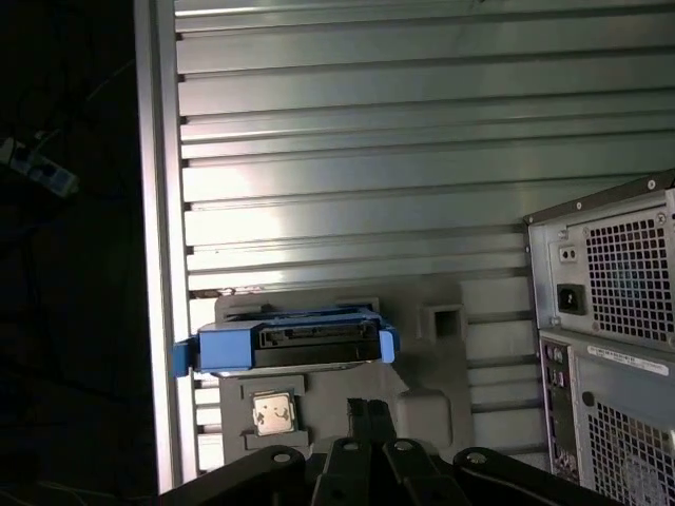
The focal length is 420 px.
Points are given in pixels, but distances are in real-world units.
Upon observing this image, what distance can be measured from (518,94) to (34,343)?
4.438 feet

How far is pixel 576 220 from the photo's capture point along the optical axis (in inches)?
12.58

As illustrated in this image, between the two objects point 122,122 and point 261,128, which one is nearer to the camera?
point 261,128

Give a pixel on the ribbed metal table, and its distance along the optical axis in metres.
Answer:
(369,157), 0.382 metres

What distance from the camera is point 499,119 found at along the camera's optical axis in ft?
1.264

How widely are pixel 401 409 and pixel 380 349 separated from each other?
3.9cm

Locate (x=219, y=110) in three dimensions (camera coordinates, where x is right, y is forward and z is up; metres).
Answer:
(-0.108, 0.381, 0.136)

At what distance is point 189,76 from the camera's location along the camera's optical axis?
1.256 ft

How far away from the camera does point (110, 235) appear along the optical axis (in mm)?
1197

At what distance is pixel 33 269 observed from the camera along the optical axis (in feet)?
3.865

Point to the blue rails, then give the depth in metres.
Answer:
(227, 348), 0.213 metres

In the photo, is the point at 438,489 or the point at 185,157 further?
the point at 185,157

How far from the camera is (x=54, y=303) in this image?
46.37 inches

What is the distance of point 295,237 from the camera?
14.84 inches

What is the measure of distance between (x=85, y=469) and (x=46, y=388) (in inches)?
10.08

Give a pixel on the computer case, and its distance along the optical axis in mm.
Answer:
(601, 316), 301 mm

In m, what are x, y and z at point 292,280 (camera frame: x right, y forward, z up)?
(-0.040, 0.375, -0.020)

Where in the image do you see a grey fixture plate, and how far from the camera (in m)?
(422, 369), 0.366 m

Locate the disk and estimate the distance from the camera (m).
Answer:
(284,346), 0.219 m

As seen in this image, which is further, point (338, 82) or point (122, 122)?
point (122, 122)

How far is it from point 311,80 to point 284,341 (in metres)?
0.266

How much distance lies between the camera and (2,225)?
46.38 inches
